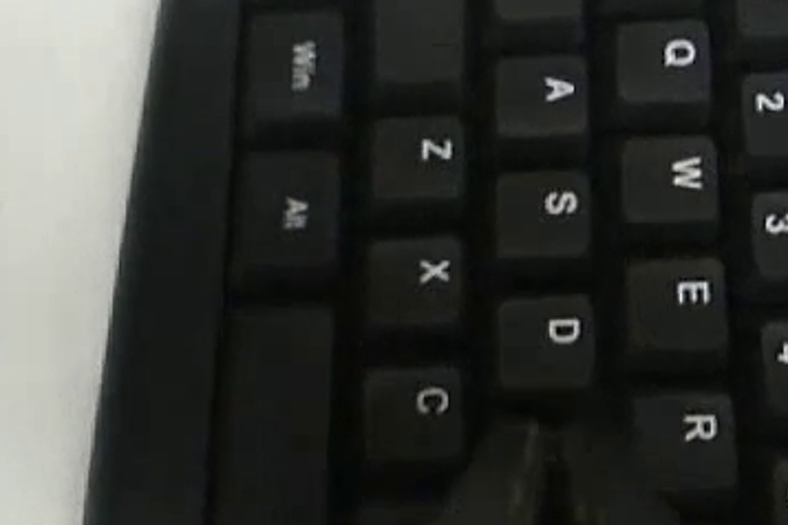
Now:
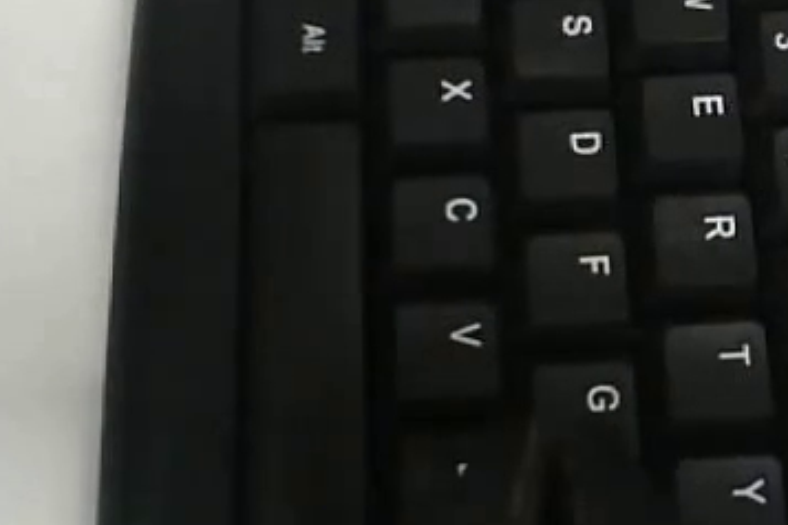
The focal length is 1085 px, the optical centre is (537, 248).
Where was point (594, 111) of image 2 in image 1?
[574, 296]
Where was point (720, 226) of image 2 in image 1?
[700, 424]
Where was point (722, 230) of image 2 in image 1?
[702, 428]
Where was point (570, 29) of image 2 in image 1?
[554, 207]
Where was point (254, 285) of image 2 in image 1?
[224, 470]
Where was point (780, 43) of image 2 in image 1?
[771, 226]
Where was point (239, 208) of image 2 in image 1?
[215, 387]
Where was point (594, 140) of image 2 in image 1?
[573, 327]
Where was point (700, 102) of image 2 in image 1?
[685, 289]
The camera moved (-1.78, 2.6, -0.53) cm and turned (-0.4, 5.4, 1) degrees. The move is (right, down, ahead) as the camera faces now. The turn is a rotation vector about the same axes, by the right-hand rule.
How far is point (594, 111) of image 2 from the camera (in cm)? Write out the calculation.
Same point in image 1: (574, 296)
Lens distortion: small
Corrected for the turn = (574, 296) rotated by (0.4, -5.4, -1) degrees = (472, 289)
Parallax in y = 289 - 111 = 178 px
Pixels from centre = 289 - 248 = 41 px
Depth = (focal length * move down - pixels from centre * move ahead) / parallax = (1085 * 2.6 - 41 * (-0.53)) / 178 = (2821 - (-21.73)) / 178 = 2842.73 / 178 = 16.0 cm
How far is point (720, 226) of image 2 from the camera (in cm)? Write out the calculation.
Same point in image 1: (700, 424)
Lens distortion: small
Corrected for the turn = (700, 424) rotated by (0.4, -5.4, -1) degrees = (599, 413)
Parallax in y = 413 - 226 = 187 px
Pixels from centre = 413 - 248 = 165 px
Depth = (focal length * move down - pixels from centre * move ahead) / parallax = (1085 * 2.6 - 165 * (-0.53)) / 187 = (2821 - (-87.45)) / 187 = 2908.45 / 187 = 15.6 cm
